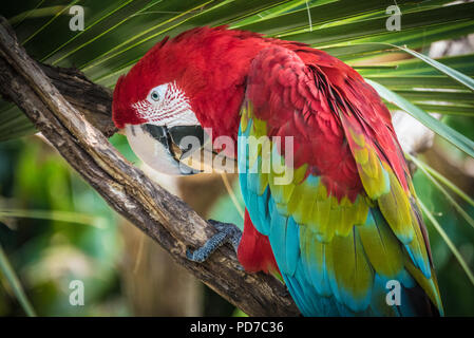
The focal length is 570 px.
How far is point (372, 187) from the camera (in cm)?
58.8
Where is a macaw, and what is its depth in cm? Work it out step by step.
Location: (330, 166)
Endpoints: (159, 42), (441, 312)
Size in pixels = sqrt((441 - 159)**2 + (312 - 42)**2) = 390 px
Physical size ~ 41.0 cm
Distance = focal length * physical size / size in pixels = 570 * 41.0 / 390 = 59.9 cm
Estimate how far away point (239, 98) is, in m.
0.643
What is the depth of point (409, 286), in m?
0.593
